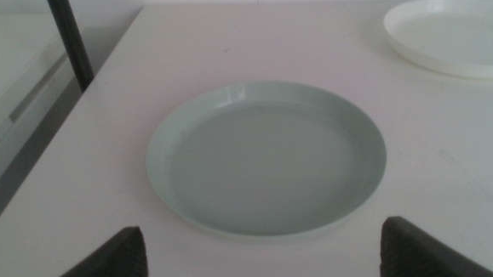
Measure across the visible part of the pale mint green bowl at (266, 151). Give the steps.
True size ≈ 19.0 cm
Opposite edges: (146, 158), (385, 158)
Size in the image = 385 − 146 = 239 px
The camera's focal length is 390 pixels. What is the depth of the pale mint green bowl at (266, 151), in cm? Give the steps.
Depth = focal length × true size ÷ size in the image = 390 × 19.0 ÷ 239 = 31.0 cm
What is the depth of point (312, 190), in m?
0.298
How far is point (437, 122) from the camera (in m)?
0.358
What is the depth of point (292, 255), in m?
0.257
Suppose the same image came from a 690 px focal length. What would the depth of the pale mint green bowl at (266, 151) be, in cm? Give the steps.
Depth = focal length × true size ÷ size in the image = 690 × 19.0 ÷ 239 = 54.9 cm
